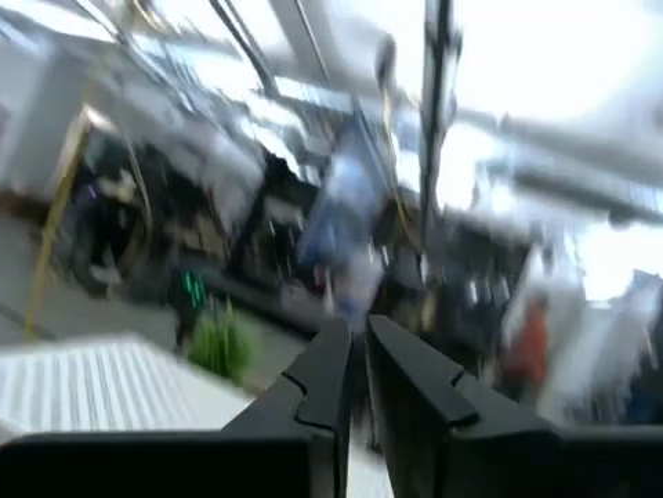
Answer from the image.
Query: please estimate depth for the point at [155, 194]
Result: around 4.210 metres
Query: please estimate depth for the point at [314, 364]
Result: around 0.077 metres
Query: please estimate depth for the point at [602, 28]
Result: around 2.830 metres
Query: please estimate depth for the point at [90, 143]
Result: around 4.181 metres
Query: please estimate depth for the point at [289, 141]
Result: around 4.396 metres
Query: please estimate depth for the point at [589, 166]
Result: around 3.874 metres
